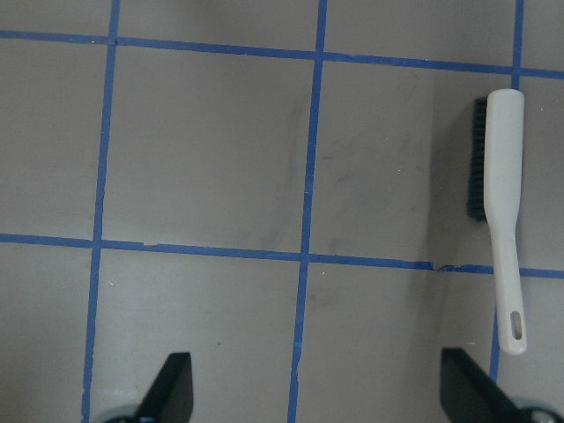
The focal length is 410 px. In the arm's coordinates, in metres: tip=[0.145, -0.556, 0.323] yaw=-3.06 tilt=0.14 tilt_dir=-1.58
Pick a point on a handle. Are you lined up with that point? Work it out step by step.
Handle: pixel (512, 332)
Spot straight below the gripper: (292, 272)
Offset right in the image: about 0.217 m
Offset up in the image: about -0.055 m
Image right, in the arm's axes = (cos(yaw), sin(yaw)) = (cos(-3.06), sin(-3.06)) = (-0.997, -0.082)
Image up, in the arm's axes = (-sin(yaw), cos(yaw)) = (0.082, -0.997)
Move = offset right * image right + offset up * image up = 0.217 * (-0.997, -0.082) + (-0.055) * (0.082, -0.997) = (-0.221, 0.037) m
Target = tip + move = (0.145, -0.556) + (-0.221, 0.037) = (-0.076, -0.519) m
Distance to move = sqrt((-0.221)^2 + 0.037^2) = 0.224 m
Lined up (within 0.02 m)? 0.224 >= 0.02, so no
